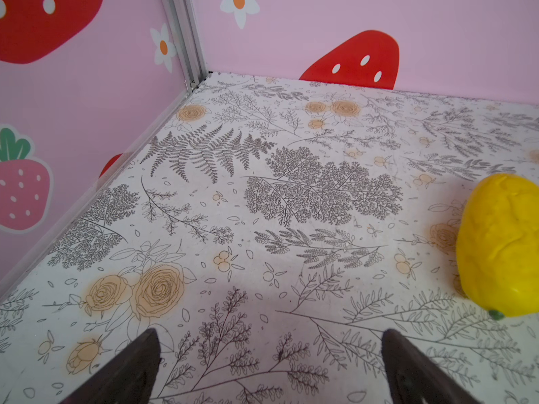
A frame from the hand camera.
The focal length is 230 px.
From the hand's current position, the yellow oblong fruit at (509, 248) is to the right.
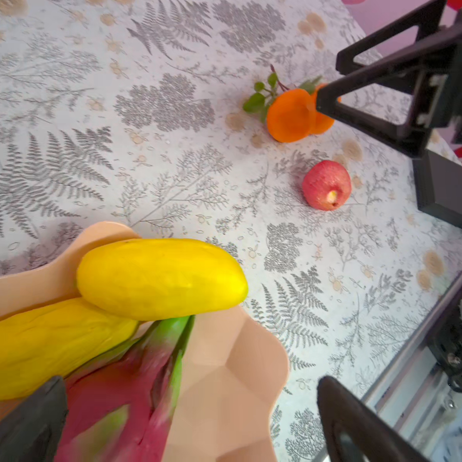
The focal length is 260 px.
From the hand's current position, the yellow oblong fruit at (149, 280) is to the left.
